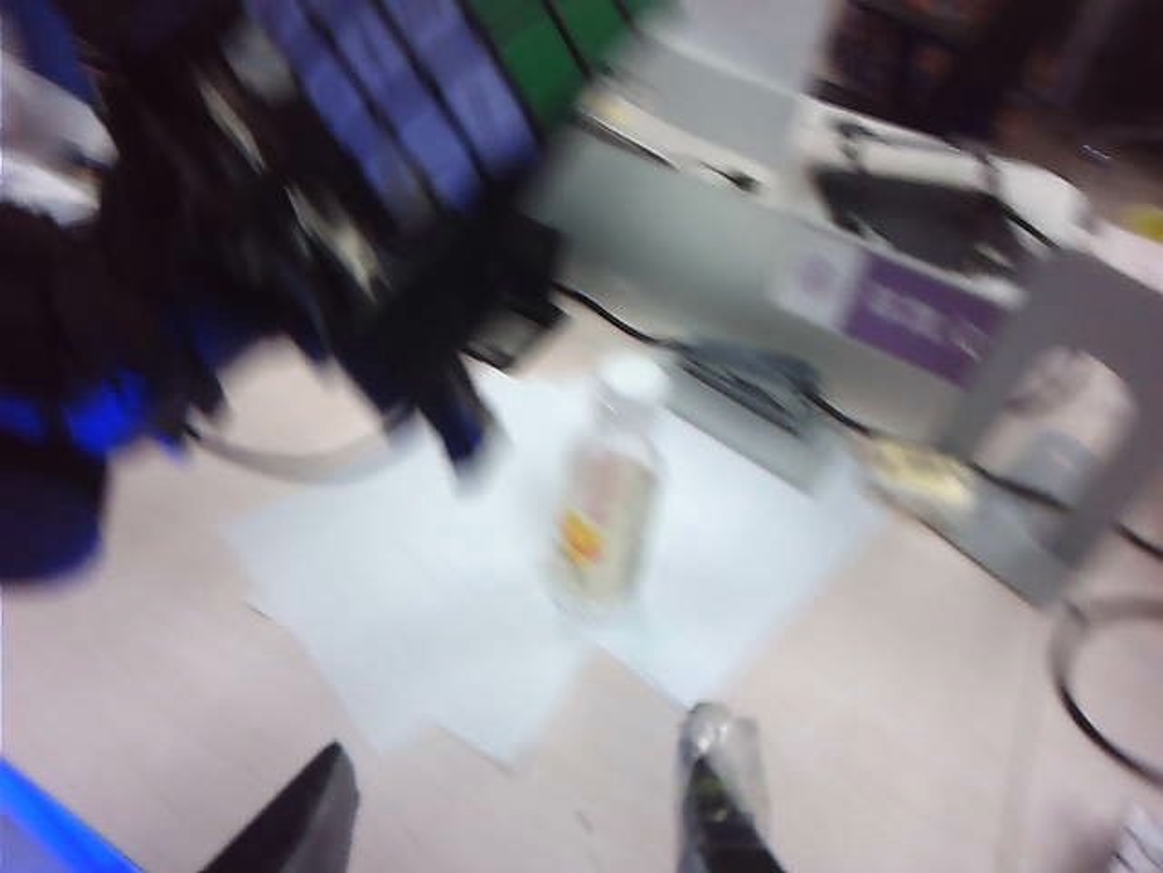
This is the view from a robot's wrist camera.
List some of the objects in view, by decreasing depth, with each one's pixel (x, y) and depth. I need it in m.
1. gray electronic device: [758, 404], 0.753 m
2. black cable: [1023, 491], 0.726 m
3. black cable: [355, 461], 0.657 m
4. black cable: [1080, 622], 0.642 m
5. gray metal bracket: [1076, 301], 0.587 m
6. white paper sheet: [417, 592], 0.581 m
7. clear plastic bottle: [609, 504], 0.504 m

